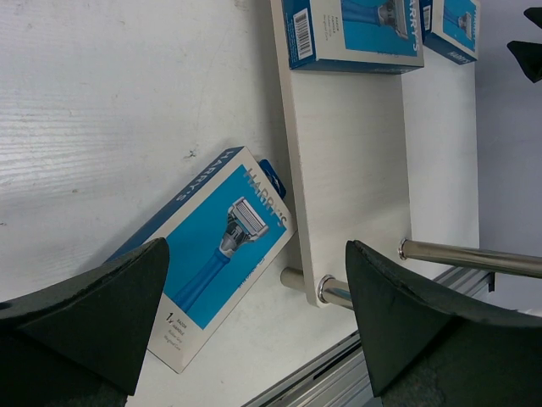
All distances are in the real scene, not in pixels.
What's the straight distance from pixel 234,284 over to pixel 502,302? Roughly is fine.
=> 82 centimeters
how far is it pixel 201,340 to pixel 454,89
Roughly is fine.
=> 67 centimeters
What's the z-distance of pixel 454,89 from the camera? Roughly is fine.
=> 66 centimeters
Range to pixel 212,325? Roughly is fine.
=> 31 centimeters
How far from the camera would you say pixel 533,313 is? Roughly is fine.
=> 78 centimeters
